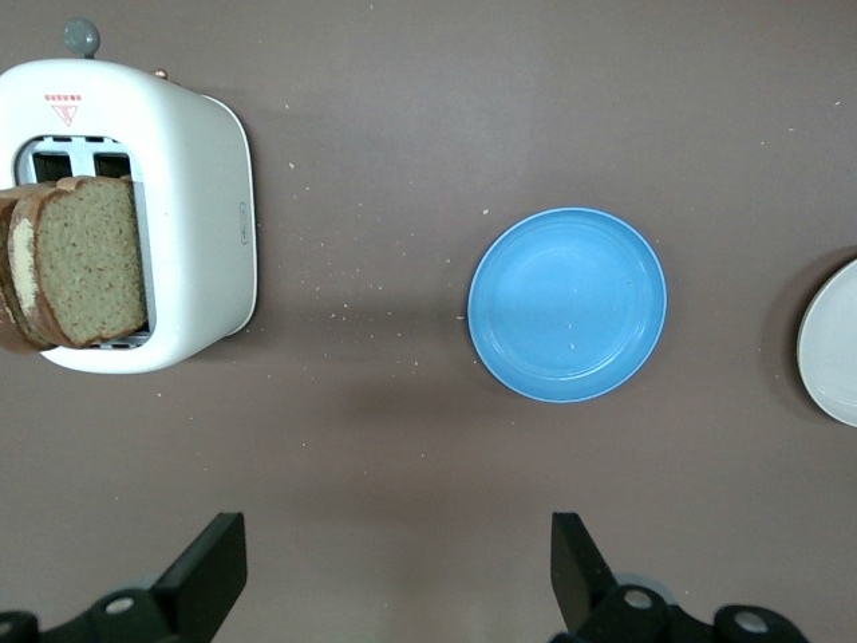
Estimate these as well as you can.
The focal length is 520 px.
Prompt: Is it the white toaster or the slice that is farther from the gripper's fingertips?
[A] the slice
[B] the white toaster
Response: B

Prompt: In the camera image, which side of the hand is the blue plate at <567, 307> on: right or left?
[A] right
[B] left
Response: A

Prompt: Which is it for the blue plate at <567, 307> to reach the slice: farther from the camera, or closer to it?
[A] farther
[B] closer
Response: B

